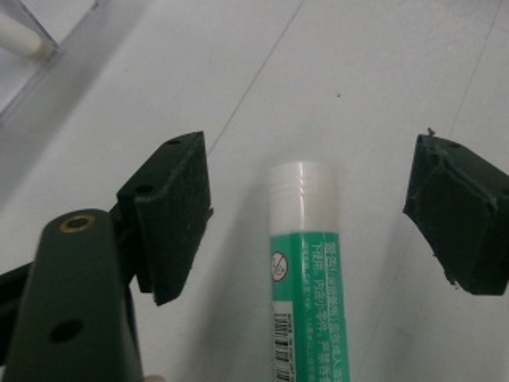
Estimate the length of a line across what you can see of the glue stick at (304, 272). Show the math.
Physical size ≈ 2.3 cm
Endpoints: (273, 273), (341, 271)
Size in pixels = sqrt((341 - 273)^2 + (273 - 271)^2) = 68 px
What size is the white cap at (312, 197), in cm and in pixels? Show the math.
Physical size ≈ 2.4 cm
Endpoints: (269, 199), (336, 196)
Size in pixels = sqrt((336 - 269)^2 + (199 - 196)^2) = 67 px
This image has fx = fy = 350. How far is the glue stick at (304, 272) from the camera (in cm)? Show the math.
Depth = focal length * physical size / size in pixels = 350 * 2.3 / 68 = 11.8 cm
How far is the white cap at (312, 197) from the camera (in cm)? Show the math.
Depth = focal length * physical size / size in pixels = 350 * 2.4 / 67 = 12.5 cm
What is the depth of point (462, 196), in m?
0.08
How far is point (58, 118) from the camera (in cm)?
14.8
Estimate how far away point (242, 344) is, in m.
0.13
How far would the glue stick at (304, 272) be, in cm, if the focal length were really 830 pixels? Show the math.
Depth = focal length * physical size / size in pixels = 830 * 2.3 / 68 = 28.1 cm
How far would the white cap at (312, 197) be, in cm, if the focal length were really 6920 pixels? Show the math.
Depth = focal length * physical size / size in pixels = 6920 * 2.4 / 67 = 247.9 cm
